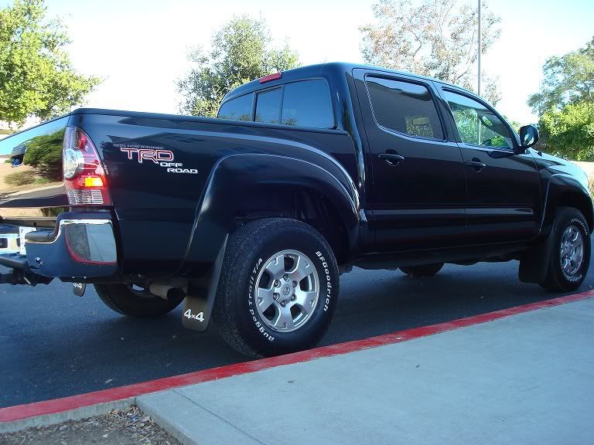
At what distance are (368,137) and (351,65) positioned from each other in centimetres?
63

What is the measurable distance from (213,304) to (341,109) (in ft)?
5.85

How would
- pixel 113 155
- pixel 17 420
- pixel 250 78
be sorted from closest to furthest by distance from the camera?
1. pixel 17 420
2. pixel 113 155
3. pixel 250 78

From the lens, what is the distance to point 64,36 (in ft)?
93.4

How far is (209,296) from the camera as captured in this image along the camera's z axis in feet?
11.7

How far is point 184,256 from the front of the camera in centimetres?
343

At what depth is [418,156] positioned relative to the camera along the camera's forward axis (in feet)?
15.4

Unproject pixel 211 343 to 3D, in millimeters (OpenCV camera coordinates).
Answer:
(-629, 891, 4375)

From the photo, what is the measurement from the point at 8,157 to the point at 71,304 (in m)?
2.27

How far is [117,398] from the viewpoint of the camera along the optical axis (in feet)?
9.32

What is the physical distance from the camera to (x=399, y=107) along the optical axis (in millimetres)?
4797

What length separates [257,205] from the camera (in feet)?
12.6

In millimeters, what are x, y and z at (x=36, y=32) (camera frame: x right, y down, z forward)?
(-11913, -8727, 27203)

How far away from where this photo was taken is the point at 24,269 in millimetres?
3445

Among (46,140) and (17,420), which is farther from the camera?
(46,140)

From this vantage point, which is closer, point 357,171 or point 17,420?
point 17,420

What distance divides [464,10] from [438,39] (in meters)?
2.11

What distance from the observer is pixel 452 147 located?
5047 millimetres

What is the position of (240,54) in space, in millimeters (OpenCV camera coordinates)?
(-2607, -7713, 27250)

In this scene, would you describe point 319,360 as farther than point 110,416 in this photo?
Yes

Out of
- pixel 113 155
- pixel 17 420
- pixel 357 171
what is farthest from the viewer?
pixel 357 171

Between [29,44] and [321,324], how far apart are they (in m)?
26.5

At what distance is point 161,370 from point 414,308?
2.72 metres
